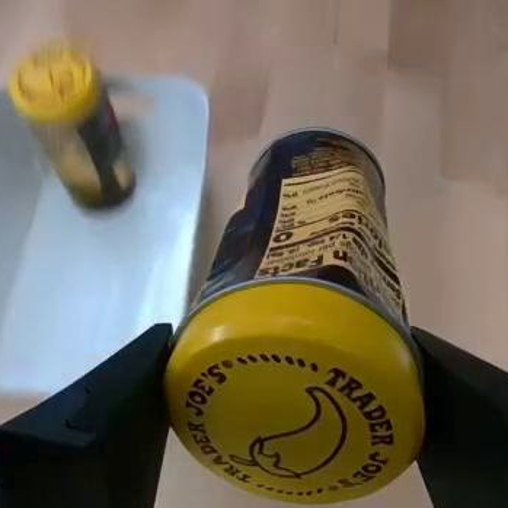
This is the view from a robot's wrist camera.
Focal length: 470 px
Once the photo is flipped top to bottom, which side of the frame holds the yellow-lidded spice jar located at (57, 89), left or right? Left
As a diptych made by cutting this image in two, which panel omits the yellow-lidded spice jar, left or right? Right
